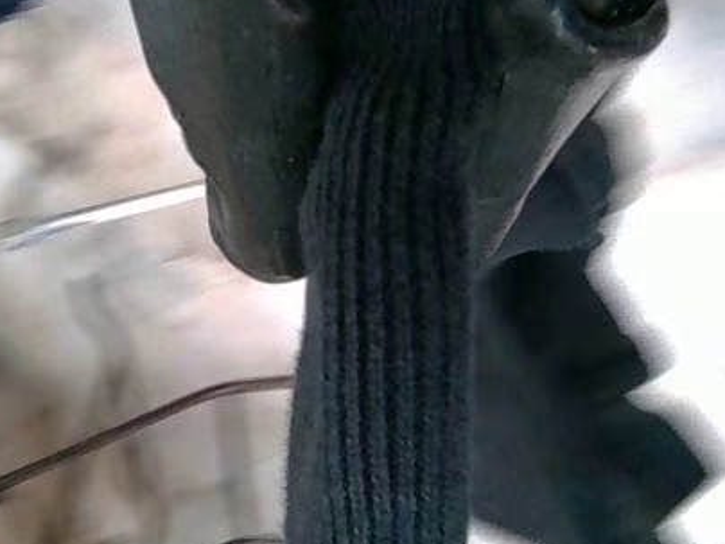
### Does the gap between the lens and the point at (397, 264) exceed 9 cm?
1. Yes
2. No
2

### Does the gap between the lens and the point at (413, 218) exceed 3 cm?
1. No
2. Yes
2

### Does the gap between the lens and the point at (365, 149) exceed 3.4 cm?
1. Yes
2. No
1

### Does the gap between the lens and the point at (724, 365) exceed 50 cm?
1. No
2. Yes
2

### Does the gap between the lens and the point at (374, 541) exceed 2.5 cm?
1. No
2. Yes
2

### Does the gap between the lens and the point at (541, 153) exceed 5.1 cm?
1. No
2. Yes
2

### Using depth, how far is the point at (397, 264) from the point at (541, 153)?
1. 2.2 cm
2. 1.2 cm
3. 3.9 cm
1

